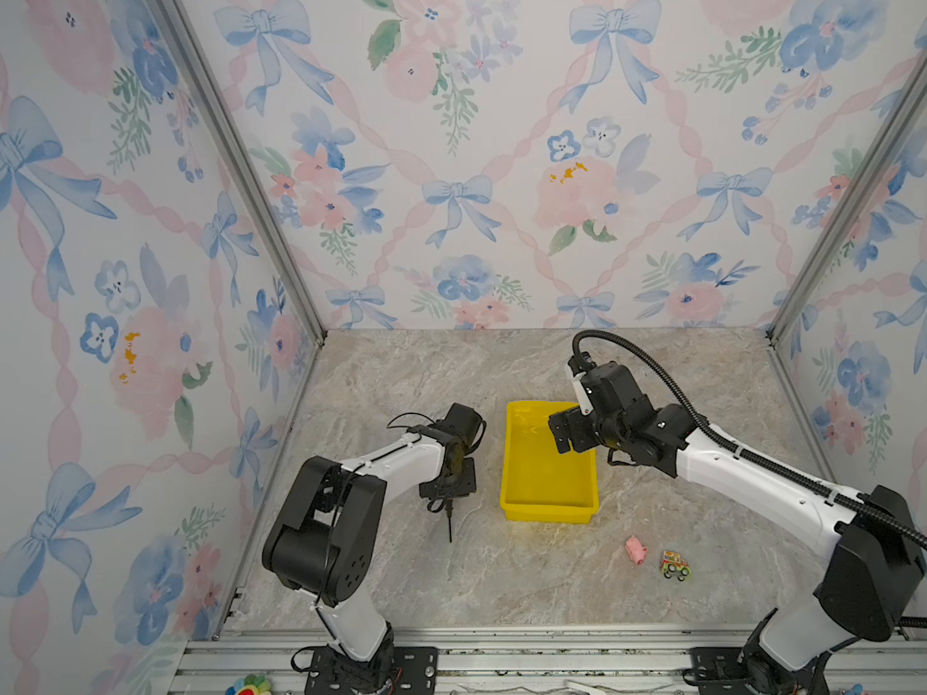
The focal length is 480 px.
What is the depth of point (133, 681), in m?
0.676
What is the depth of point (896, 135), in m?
0.842
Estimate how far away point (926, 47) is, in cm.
76.5
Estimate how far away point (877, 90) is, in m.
0.823
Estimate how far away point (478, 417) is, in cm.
82.1
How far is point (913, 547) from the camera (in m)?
0.466
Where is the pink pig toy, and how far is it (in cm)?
(634, 547), 86.0 cm
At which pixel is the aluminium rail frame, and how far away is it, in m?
(493, 684), 0.754 m
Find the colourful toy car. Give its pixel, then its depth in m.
(671, 564), 0.840 m
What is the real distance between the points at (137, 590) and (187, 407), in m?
0.270
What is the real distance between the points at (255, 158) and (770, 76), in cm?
93.9
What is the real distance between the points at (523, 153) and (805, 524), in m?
0.776
